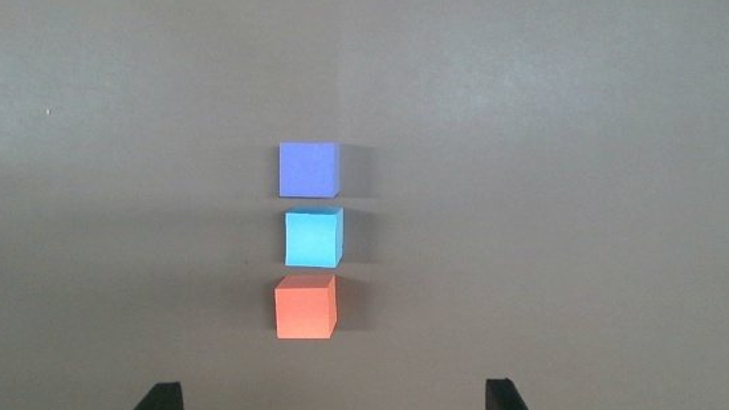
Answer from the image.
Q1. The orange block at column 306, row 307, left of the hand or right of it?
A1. Left

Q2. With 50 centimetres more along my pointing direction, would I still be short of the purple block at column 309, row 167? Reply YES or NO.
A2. NO

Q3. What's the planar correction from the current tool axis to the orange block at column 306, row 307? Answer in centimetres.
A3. 5.7 centimetres to the left, 11.1 centimetres down

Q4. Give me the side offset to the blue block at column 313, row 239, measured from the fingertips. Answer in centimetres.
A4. 4.9 centimetres to the left

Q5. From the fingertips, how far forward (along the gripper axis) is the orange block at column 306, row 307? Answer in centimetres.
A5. 42.2 centimetres

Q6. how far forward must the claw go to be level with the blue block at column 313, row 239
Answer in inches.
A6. 16.6 inches

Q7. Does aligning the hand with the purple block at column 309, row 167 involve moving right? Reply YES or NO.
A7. NO

